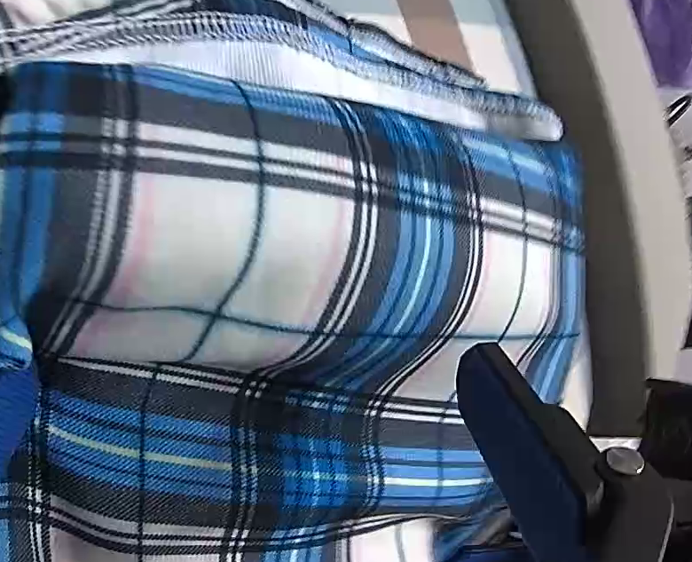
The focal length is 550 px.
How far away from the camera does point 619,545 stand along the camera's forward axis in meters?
0.06

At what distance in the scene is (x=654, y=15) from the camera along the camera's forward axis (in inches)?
36.19

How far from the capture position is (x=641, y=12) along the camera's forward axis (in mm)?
934

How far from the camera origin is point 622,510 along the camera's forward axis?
0.07m

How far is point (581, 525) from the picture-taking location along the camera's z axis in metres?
0.07

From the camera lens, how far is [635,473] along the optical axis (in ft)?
0.26
